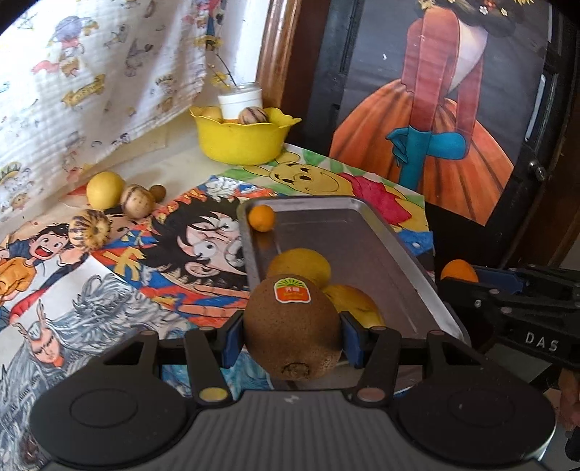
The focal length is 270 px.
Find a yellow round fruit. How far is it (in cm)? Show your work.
Pixel: (303, 262)
Endpoints: (272, 259), (330, 272)
Apparent size = sqrt((330 - 272)^2 + (272 - 259)^2) = 59 px
True size: about 5.4 cm
Distance from the camera = focal length * true size / apparent size = 270 * 5.4 / 59 = 24.7 cm
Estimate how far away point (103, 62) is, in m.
0.22
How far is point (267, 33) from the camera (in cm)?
47.8
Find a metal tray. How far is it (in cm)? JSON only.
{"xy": [365, 254], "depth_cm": 33.7}
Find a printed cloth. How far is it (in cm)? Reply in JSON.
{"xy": [103, 87], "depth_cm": 24.9}
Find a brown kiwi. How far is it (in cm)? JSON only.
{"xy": [293, 334], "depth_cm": 11.8}
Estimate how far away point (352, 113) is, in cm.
73.5
